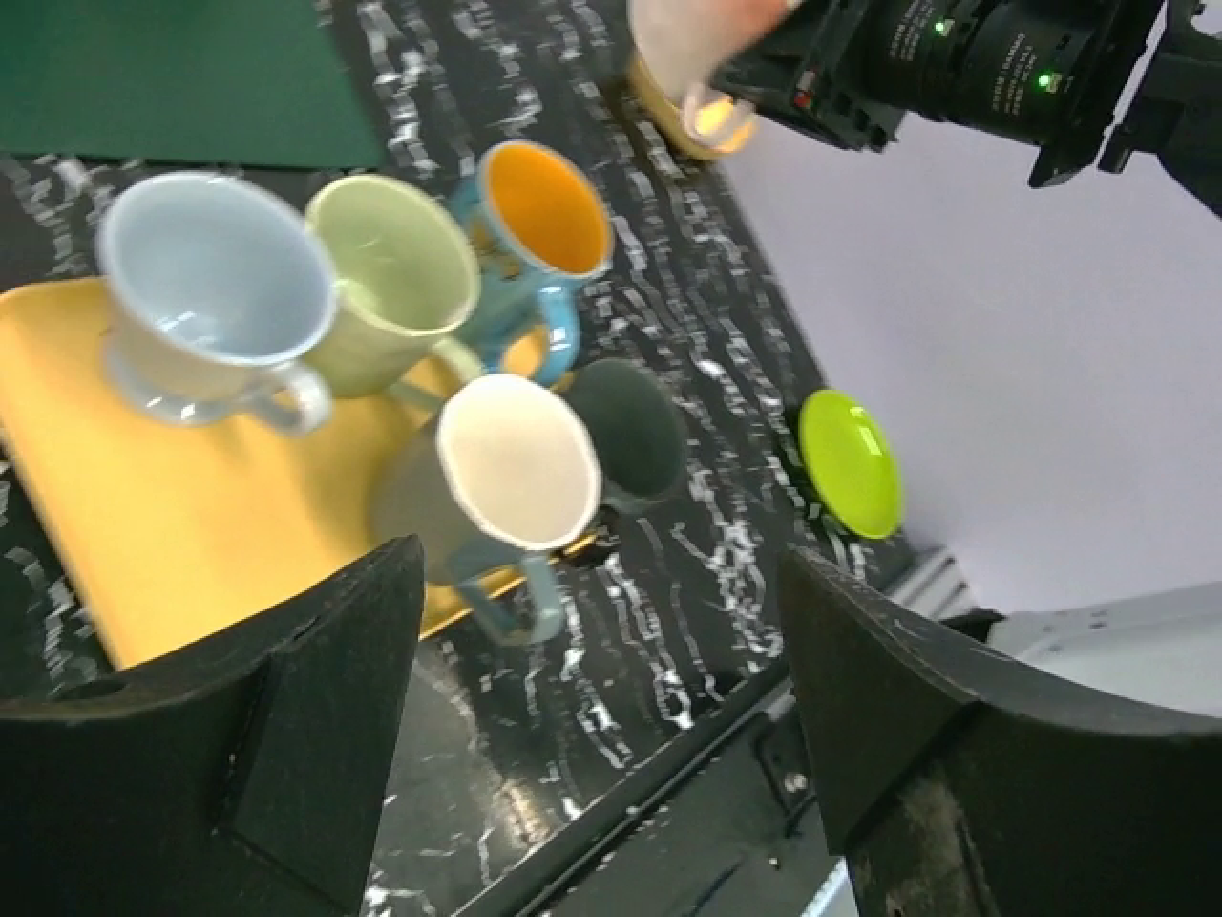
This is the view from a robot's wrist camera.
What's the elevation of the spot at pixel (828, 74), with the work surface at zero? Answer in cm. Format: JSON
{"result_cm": 25}

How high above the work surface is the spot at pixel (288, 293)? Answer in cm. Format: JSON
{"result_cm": 8}

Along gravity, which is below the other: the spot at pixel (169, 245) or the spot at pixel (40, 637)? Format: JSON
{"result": "spot at pixel (40, 637)"}

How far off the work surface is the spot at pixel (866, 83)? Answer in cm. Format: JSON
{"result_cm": 26}

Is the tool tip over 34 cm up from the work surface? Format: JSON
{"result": false}

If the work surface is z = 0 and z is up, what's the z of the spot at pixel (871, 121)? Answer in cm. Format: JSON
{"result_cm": 25}

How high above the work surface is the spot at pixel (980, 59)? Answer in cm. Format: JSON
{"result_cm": 31}

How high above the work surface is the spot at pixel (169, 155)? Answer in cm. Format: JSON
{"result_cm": 0}

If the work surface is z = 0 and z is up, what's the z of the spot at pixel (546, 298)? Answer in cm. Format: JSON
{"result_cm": 10}

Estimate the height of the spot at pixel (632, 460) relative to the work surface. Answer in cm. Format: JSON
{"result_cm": 5}

